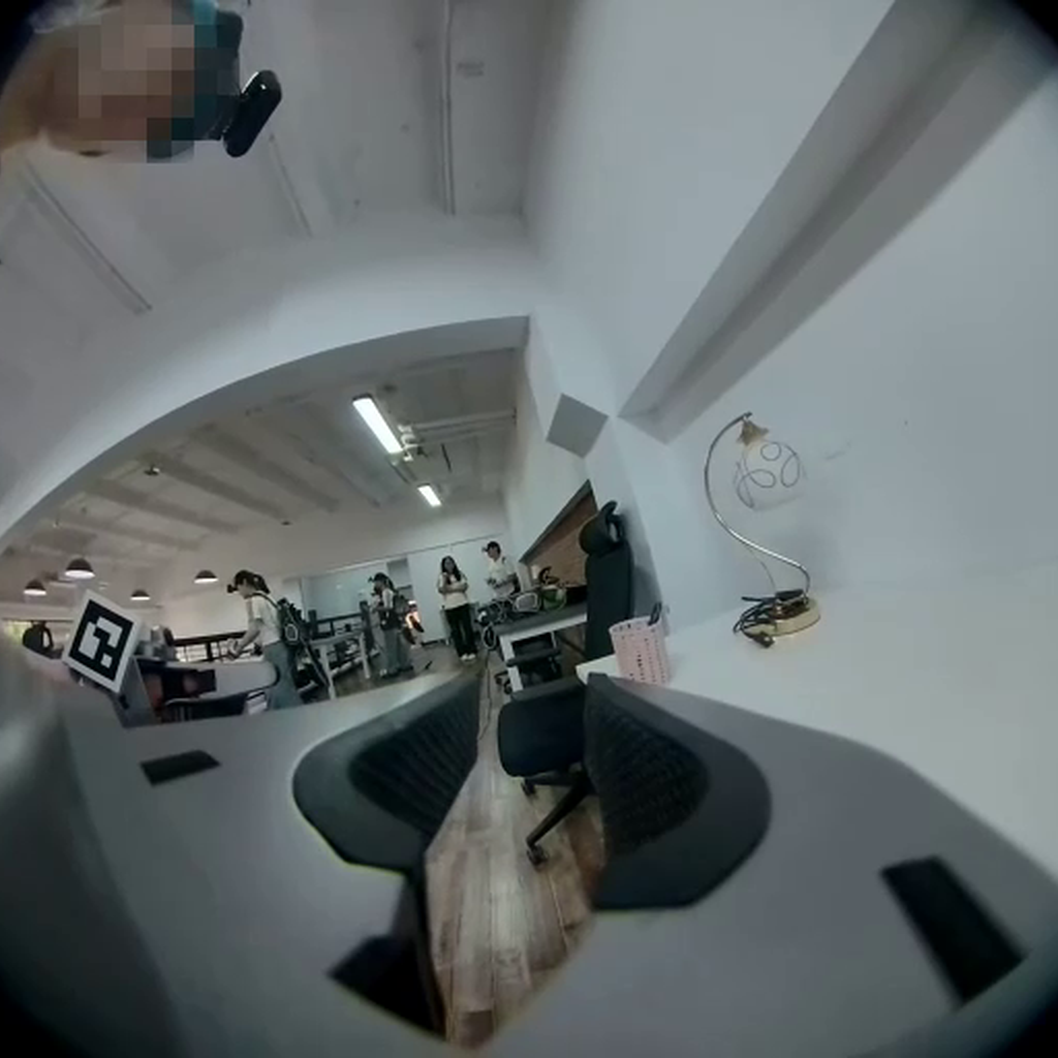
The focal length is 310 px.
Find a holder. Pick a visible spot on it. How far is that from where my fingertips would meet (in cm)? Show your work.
Where the fingertips would meet: at (514, 669), depth: about 10.7 cm
Holder: at (641, 649), depth: about 44.4 cm
Forward = object depth - fingertip depth = 44.4 - 10.7 = 33.7 cm
Right of the fingertips: about 17.2 cm
Down from the fingertips: about 14.2 cm
Total distance = sqrt(forward^2 + right^2 + down^2) = sqrt(33.7^2 + 17.2^2 + 14.2^2) = 40.4 cm
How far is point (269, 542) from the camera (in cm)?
461.5
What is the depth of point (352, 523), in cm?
484.1
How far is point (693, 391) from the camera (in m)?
0.916
